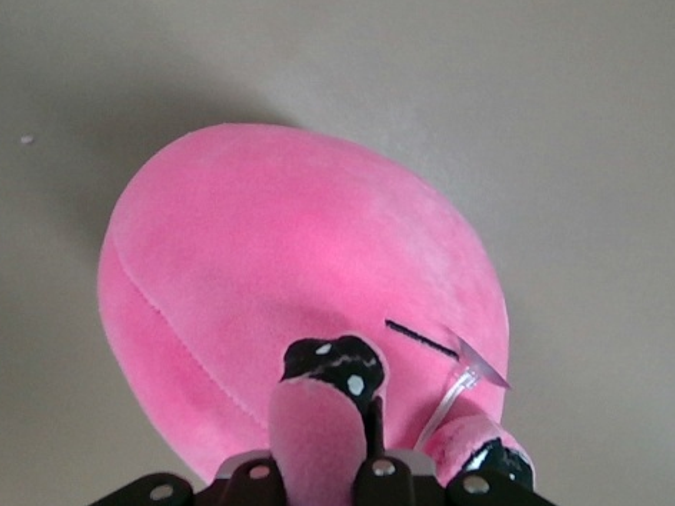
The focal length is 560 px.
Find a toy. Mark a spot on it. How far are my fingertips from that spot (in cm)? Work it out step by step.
Where the fingertips would meet: at (334, 426), depth ~ 16.4 cm
Toy: at (258, 237), depth ~ 20.7 cm
Ahead = object depth - fingertip depth = 20.7 - 16.4 = 4.3 cm
Right of the fingertips ~ -3.1 cm
Down from the fingertips ~ -5.5 cm
Straight-line distance = sqrt(ahead**2 + right**2 + down**2) = sqrt(4.3**2 + (-3.1)**2 + (-5.5)**2) = 7.6 cm
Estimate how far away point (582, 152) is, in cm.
40.7
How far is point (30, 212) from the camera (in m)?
0.359
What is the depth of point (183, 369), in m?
0.193
